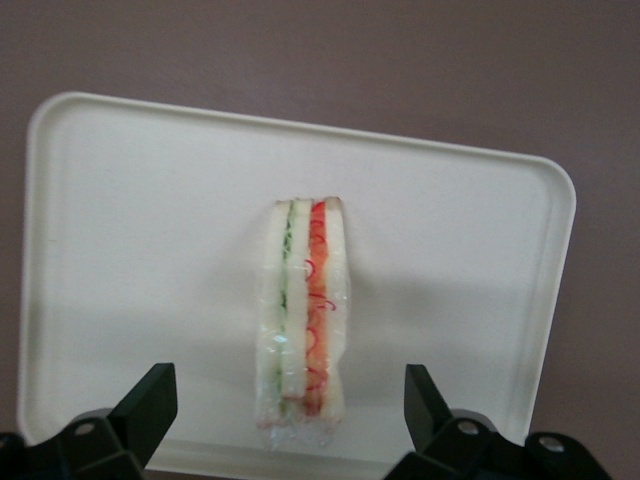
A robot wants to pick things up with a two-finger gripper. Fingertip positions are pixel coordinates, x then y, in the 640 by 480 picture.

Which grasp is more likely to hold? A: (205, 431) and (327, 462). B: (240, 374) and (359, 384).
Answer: B

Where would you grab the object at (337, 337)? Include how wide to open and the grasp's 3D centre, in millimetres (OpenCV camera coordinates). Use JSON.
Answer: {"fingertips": [[244, 313], [361, 316]], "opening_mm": 74, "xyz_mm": [-12, 44, 246]}

